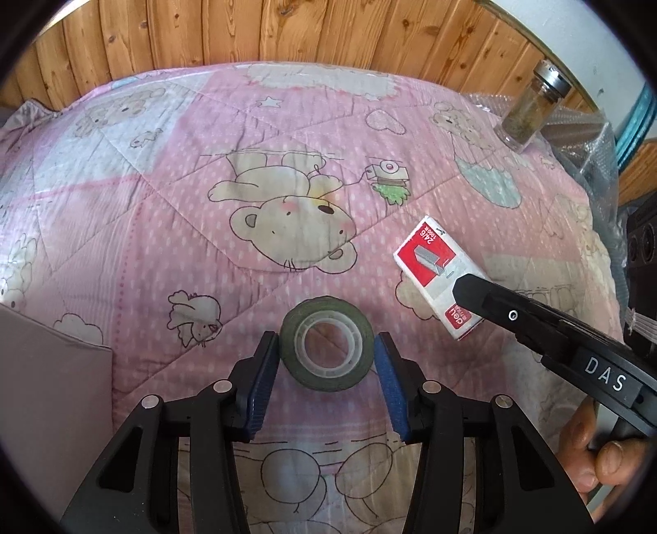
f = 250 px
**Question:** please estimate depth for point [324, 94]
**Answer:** 25.0 centimeters

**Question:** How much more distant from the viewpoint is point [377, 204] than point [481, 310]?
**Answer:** 7.3 centimeters

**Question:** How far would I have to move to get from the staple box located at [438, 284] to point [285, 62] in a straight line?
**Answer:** 37.5 centimeters

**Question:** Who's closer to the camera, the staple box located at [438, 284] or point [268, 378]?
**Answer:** point [268, 378]

